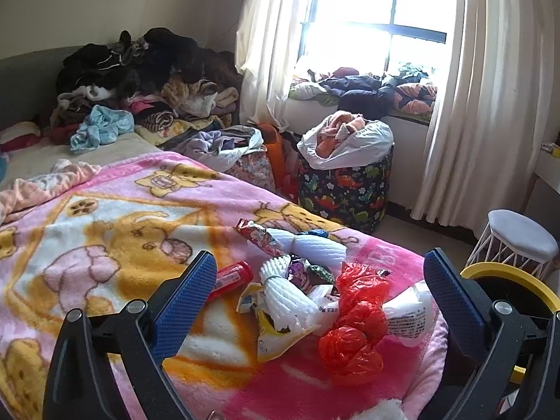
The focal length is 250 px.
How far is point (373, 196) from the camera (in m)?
1.305
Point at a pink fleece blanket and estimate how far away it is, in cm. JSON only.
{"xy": [102, 244], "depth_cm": 32.3}
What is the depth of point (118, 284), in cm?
24.5
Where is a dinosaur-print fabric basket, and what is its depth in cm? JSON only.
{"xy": [348, 196], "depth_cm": 128.2}
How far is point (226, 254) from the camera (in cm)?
36.9
